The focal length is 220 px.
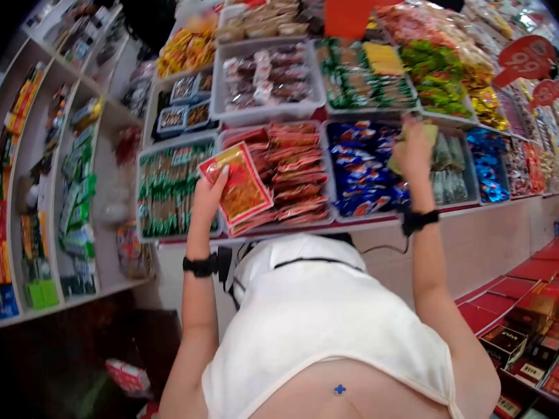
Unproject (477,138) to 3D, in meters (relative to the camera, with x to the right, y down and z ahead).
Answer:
(0.793, -0.297, 0.558)

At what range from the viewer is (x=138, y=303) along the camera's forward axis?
46.43 inches

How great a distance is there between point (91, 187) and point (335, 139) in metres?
1.05

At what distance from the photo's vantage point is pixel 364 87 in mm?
486

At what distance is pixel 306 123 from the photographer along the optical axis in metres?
0.56

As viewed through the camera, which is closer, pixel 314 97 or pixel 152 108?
pixel 314 97

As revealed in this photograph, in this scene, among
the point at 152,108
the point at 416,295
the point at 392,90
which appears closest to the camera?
the point at 416,295

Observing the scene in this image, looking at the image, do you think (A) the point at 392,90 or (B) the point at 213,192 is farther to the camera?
(A) the point at 392,90

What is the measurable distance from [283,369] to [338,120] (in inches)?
23.46

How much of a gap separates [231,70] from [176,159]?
0.32m

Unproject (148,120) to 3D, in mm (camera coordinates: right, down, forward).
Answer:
(-452, -308, 594)

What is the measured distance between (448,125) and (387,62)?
1.030ft

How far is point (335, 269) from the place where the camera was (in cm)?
31.3

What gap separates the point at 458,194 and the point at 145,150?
3.637 ft

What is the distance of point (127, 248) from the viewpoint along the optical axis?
1152 mm

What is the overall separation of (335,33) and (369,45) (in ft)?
1.63

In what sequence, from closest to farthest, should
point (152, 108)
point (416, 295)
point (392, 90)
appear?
point (416, 295)
point (392, 90)
point (152, 108)

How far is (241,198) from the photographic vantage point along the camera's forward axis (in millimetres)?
399

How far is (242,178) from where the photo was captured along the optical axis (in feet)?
1.30

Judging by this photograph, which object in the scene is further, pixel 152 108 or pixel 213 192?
pixel 152 108

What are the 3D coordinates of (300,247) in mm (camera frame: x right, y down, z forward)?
(42, 76, 420)

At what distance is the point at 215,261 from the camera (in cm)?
39.8

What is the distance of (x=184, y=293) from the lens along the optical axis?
0.36m
